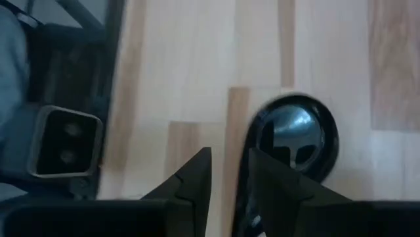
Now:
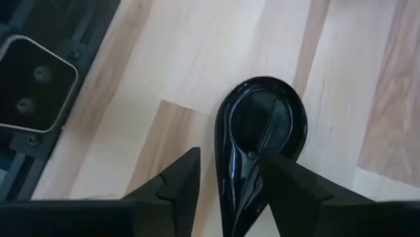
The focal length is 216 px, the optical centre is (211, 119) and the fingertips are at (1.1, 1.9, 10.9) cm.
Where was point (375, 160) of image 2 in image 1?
[390, 118]
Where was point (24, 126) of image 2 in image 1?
[70, 172]
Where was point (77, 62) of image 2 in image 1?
[98, 112]
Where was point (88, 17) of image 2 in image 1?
[98, 74]
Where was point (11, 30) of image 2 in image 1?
[41, 104]
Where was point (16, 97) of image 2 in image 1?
[57, 151]
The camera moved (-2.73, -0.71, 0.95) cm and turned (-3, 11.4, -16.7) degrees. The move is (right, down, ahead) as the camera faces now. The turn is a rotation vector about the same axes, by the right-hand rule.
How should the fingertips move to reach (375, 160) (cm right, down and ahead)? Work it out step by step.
Match in image 1: (390, 118)
Lens distortion: small
With the camera's turn undone = (390, 118) rotated by (3, -11.4, 16.7) degrees = (322, 147)
Parallax in x = 322 - 375 = -53 px
Pixels from centre = 322 - 211 = 111 px
Depth = (focal length * move right - pixels from centre * move ahead) / parallax = (216 * (-2.73) - 111 * 0.95) / (-53) = (-589.68 - 105.45) / (-53) = -695.13 / (-53) = 13.1 cm
Right of the camera ≈ 10.1 cm
Down from the camera ≈ 2.6 cm
From the fingertips = (right, down, depth) - fingertips = (10.1, 2.6, 13.1) - (1.1, 1.9, 10.9) = (9.0, 0.7, 2.2) cm
If I closed now, would that point be between the fingertips? no
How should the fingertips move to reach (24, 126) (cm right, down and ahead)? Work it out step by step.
Match in image 1: (70, 172)
Lens distortion: small
With the camera's turn undone = (70, 172) rotated by (3, -11.4, 16.7) degrees = (-10, 112)
Parallax in x = -10 - 24 = -34 px
Pixels from centre = -10 - 211 = -221 px
Depth = (focal length * move right - pixels from centre * move ahead) / parallax = (216 * (-2.73) - (-221) * 0.95) / (-34) = (-589.68 - (-209.95)) / (-34) = -379.73 / (-34) = 11.2 cm
Right of the camera = (x - centre x) * depth / focal length = (24 - 211) * 11.2 / 216 = -9.7 cm
Down from the camera = (y - centre y) * depth / focal length = (126 - 119) * 11.2 / 216 = 0.4 cm
From the fingertips = (right, down, depth) - fingertips = (-9.7, 0.4, 11.2) - (1.1, 1.9, 10.9) = (-10.8, -1.5, 0.3) cm
If I closed now, would that point be between the fingertips? no
